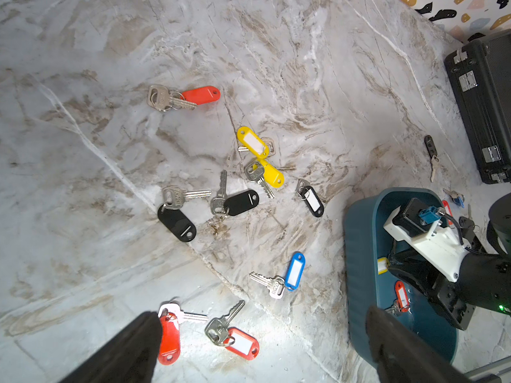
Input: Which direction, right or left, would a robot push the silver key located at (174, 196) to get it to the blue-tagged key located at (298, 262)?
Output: Right.
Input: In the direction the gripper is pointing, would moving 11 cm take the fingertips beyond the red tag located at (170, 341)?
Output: Yes.
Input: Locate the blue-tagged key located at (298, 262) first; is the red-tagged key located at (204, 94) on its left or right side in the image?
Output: Left.
